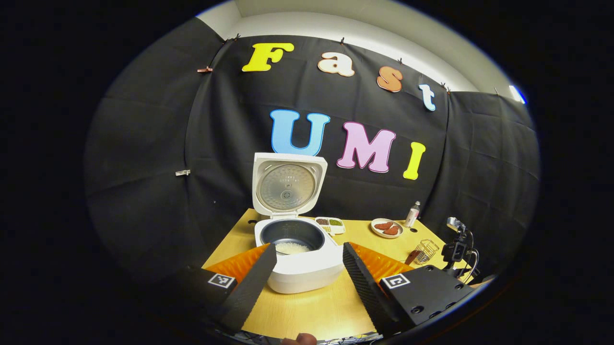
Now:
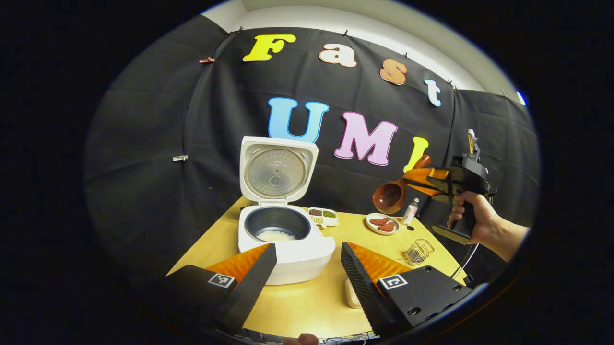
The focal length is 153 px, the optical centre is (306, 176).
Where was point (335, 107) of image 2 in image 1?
[336, 117]
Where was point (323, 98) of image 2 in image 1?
[324, 109]
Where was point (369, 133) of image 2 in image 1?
[369, 142]
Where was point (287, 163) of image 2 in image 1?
[297, 177]
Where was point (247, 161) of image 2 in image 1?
[259, 178]
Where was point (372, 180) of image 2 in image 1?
[374, 187]
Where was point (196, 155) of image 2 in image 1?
[198, 169]
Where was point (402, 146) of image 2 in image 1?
[401, 153]
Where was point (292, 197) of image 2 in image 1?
[303, 209]
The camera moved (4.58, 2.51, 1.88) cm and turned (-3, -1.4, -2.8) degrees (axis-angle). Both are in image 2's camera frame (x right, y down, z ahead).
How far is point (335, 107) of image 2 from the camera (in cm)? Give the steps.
In image 1: (336, 117)
Lens distortion: too large to triangulate
Depth ≈ 75.2 cm
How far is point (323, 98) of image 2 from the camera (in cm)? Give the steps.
In image 1: (324, 109)
Lens distortion: too large to triangulate
Depth ≈ 73.5 cm
